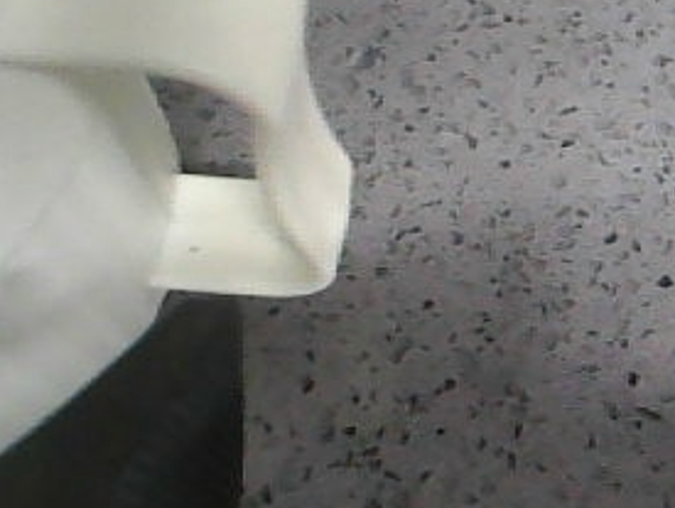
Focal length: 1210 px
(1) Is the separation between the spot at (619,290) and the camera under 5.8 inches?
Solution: no
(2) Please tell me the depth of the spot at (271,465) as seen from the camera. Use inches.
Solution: 7.5 inches from the camera.
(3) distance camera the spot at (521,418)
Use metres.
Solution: About 0.189 metres.
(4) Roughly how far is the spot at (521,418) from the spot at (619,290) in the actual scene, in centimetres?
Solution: It's about 2.6 centimetres.
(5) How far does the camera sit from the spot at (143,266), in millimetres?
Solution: Depth: 185 millimetres.
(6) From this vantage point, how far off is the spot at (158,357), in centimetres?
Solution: The spot at (158,357) sits about 10.3 centimetres away.
